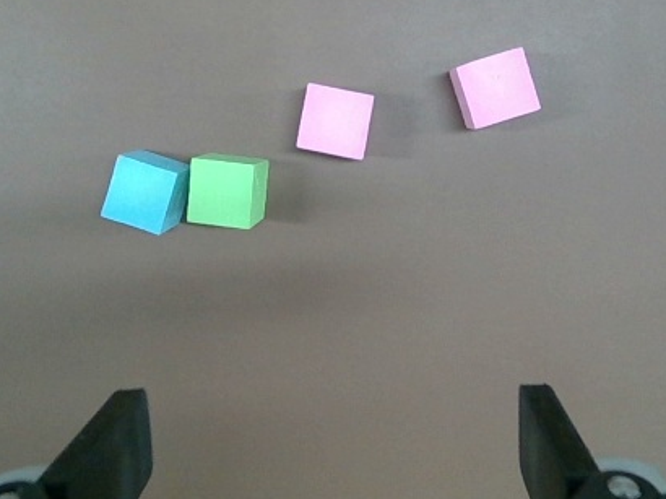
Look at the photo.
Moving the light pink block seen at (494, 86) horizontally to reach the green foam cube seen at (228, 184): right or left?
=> left
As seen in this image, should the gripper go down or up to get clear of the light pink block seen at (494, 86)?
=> down
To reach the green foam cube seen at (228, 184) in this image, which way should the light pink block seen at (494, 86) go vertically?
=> down
